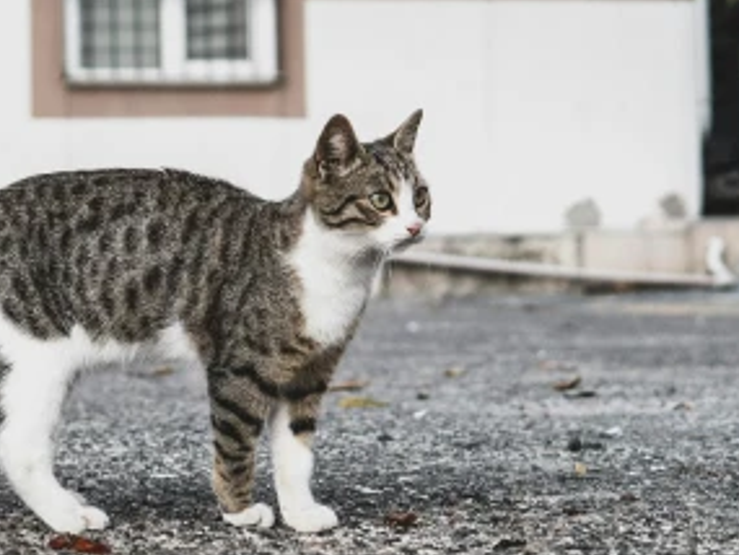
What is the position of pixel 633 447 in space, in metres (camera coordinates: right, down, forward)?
(0.59, 0.38, 4.21)

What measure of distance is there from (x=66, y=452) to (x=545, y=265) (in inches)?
375

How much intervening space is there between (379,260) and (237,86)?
9.81 m

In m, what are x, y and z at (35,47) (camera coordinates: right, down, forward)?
(-2.32, -1.60, 12.54)

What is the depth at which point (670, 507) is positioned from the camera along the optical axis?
3250 millimetres

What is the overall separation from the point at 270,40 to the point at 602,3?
2680 mm

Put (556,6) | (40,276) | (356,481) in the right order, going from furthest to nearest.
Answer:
1. (556,6)
2. (356,481)
3. (40,276)

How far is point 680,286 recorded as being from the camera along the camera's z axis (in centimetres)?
1335

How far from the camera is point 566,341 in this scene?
8.44 m

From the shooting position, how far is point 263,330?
120 inches

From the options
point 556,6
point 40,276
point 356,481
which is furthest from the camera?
point 556,6

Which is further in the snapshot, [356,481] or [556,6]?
[556,6]

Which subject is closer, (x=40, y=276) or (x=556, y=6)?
(x=40, y=276)

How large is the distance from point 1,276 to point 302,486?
2.05 ft

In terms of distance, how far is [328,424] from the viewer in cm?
483

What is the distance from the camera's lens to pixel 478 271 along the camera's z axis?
13.5 metres

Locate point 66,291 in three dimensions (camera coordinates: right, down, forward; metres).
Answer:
(-0.52, 0.02, 3.10)

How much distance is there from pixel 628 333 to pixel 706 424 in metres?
4.22

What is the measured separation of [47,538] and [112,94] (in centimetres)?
997

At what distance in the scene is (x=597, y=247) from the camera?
13688 millimetres

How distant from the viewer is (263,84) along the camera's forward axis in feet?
42.3

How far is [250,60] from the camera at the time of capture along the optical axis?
1294 cm
